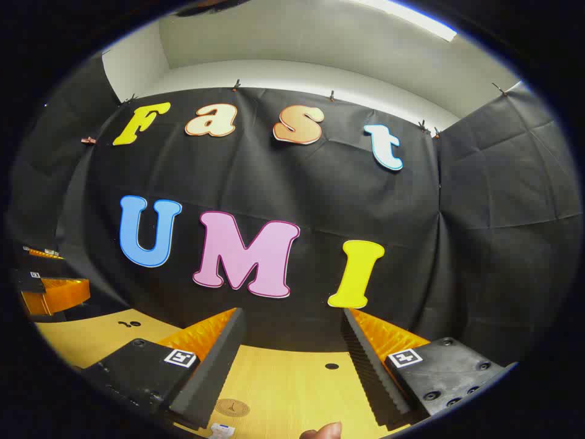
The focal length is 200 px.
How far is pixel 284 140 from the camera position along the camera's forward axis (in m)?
0.713

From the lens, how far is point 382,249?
0.677m

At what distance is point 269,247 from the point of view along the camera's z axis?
25.85 inches

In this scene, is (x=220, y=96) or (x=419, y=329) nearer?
(x=419, y=329)

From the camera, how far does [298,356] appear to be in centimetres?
59.7

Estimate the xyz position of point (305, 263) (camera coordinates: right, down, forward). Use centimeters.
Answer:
(4.6, 17.3, 66.0)

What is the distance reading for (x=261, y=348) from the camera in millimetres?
631

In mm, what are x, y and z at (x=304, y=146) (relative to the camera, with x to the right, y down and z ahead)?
(49, -318, 707)

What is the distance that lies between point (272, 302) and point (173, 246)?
1.454 ft

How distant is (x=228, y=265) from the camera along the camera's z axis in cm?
64.1

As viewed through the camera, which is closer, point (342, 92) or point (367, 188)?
point (367, 188)

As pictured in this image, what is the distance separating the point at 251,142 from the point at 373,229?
0.596m

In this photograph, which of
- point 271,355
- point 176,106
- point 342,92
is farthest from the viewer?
point 342,92

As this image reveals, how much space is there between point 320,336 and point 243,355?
0.315m

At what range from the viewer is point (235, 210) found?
667mm

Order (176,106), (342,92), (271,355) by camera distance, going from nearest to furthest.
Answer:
(271,355) → (176,106) → (342,92)

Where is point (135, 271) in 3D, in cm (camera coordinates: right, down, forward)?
(-65.2, 23.9, 59.5)

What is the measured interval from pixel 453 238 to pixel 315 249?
2.115 feet

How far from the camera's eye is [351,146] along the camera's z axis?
726mm

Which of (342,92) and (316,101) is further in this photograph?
(342,92)

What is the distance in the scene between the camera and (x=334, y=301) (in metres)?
0.647

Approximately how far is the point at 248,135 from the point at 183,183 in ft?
1.114

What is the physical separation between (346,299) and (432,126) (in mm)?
1229
